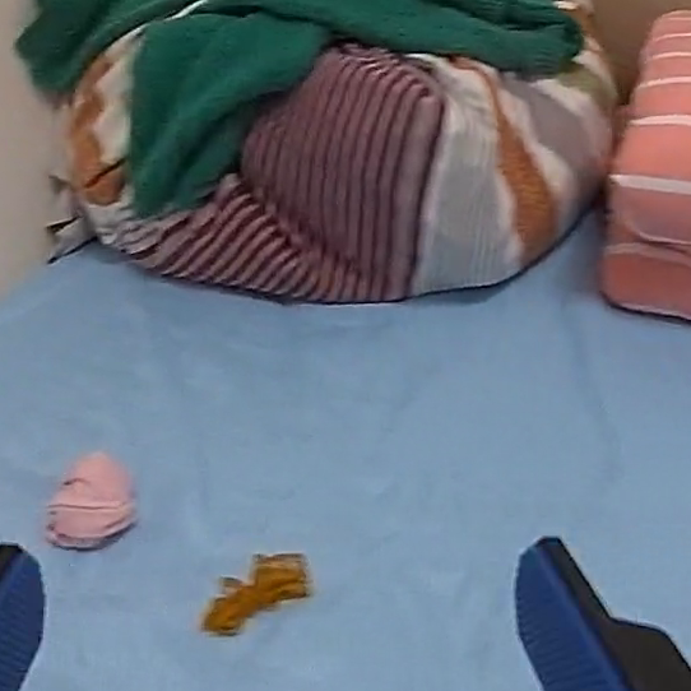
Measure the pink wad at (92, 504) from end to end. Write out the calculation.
Actual span: about 7.5 cm
Edge pixels: (54, 543), (127, 470)
Span in pixels = sqrt((127 - 54)^2 + (543 - 470)^2) = 103 px
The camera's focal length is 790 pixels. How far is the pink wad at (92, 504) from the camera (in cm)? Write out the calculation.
Depth = focal length * actual span / span in pixels = 790 * 7.5 / 103 = 57.5 cm
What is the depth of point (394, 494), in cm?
54.4
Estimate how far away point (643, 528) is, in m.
0.48
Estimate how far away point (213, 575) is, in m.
0.51
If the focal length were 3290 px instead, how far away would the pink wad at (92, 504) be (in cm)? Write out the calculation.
Depth = focal length * actual span / span in pixels = 3290 * 7.5 / 103 = 239.6 cm
